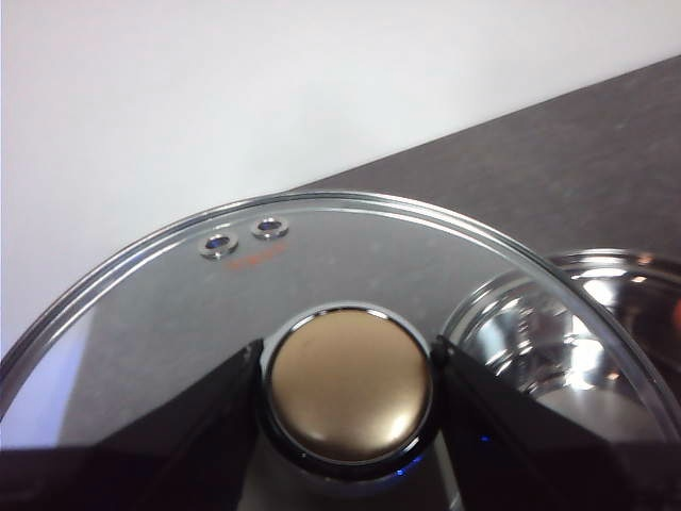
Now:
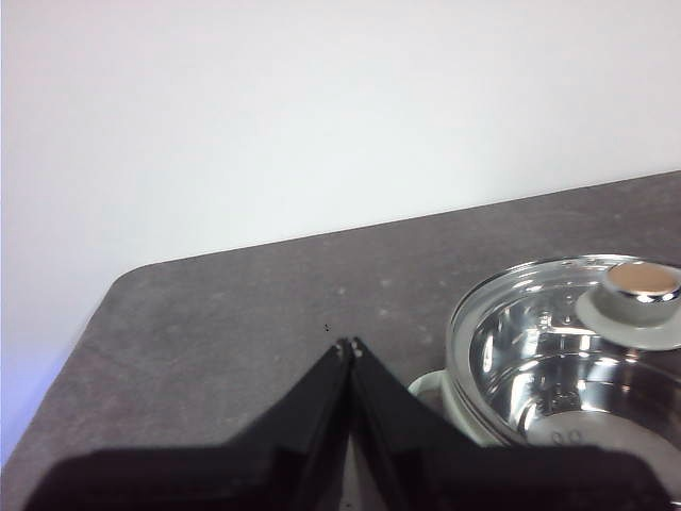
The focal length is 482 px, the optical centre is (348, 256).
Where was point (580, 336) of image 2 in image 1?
[570, 325]
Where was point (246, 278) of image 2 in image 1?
hidden
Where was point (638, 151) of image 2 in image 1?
[643, 37]
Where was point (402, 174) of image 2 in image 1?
[382, 108]
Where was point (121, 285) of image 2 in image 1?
hidden
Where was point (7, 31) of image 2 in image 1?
out of view
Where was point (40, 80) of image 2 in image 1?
out of view
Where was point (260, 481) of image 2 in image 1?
on the gripper
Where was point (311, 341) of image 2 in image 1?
hidden
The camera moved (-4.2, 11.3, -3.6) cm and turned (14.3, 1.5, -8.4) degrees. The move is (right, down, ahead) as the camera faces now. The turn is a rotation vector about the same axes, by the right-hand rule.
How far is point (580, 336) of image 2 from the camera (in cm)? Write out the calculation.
Match in image 1: (570, 325)
Lens distortion: small
Corrected for the turn = (570, 325) rotated by (-14.3, -1.5, 8.4) degrees = (549, 487)
Disparity in y = 487 − 336 = 151 px
Pixels from centre = 487 − 256 = 231 px
Depth = (focal length × move down − pixels from centre × move ahead) ÷ disparity = (482 × 11.3 − 231 × (-3.6)) ÷ 151 = (5446.6 − (-831.6)) ÷ 151 = 6278.2 ÷ 151 = 41.6 cm
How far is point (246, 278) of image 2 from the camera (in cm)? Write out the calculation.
Match in image 1: hidden, so can't triangulate
Depth ≈ 76.1 cm
